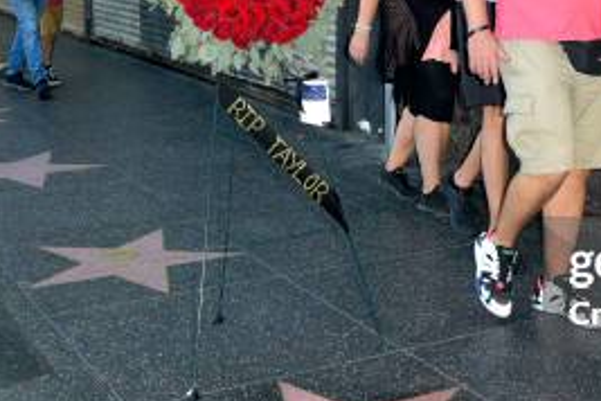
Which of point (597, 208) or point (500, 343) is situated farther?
point (597, 208)

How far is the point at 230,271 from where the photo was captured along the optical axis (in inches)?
192

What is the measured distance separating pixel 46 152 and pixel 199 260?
2.61 metres

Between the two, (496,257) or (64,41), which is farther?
(64,41)

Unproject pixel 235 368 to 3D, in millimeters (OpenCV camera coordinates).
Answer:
(-222, 582, 3881)

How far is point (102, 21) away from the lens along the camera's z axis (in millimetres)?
13033

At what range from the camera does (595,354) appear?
386 centimetres

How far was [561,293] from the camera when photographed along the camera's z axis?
167 inches

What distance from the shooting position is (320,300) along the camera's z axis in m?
4.49

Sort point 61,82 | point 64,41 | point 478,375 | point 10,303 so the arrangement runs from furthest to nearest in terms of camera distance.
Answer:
point 64,41, point 61,82, point 10,303, point 478,375

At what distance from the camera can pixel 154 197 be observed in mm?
6174

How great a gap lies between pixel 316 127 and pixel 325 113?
2489 mm

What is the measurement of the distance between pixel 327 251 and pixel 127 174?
2.00m

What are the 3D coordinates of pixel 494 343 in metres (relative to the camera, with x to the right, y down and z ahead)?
(0.71, 0.53, 3.99)

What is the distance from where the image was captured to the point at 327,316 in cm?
432

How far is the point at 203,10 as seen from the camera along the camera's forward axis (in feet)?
12.0

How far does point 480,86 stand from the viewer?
3.96 metres

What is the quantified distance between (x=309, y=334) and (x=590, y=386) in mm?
1087

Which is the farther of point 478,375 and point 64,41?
point 64,41

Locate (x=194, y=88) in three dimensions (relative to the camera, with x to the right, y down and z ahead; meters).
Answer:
(-0.94, -1.00, 9.87)

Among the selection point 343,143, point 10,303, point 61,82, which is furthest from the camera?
point 61,82

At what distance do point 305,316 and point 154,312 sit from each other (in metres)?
0.61

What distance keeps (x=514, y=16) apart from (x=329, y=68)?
439 cm
